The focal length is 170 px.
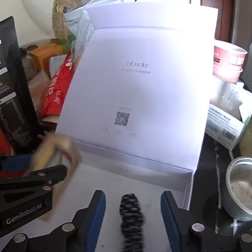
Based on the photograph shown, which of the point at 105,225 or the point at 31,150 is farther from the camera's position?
the point at 31,150

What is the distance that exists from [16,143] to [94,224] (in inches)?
11.32

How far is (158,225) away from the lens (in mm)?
192

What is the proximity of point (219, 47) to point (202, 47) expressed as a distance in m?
0.076

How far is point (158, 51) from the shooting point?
24.5 centimetres

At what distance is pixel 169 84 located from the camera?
22.8 centimetres

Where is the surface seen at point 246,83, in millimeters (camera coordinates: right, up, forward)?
(494, 198, 562)

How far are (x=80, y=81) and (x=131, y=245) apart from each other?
0.258 meters

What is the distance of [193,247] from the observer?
0.060m

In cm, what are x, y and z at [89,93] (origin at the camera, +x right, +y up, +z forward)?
(-5.7, 5.2, 26.0)

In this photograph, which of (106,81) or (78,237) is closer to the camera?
(78,237)

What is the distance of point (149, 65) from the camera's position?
0.243 metres

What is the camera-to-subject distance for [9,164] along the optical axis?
0.489 ft

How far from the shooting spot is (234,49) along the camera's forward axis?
27.4 centimetres

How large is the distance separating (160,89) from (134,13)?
0.150 m

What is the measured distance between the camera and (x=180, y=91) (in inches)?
8.68

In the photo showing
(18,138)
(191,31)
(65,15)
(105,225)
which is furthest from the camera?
(65,15)

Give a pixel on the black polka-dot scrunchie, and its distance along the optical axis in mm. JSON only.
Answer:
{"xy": [133, 237], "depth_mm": 174}
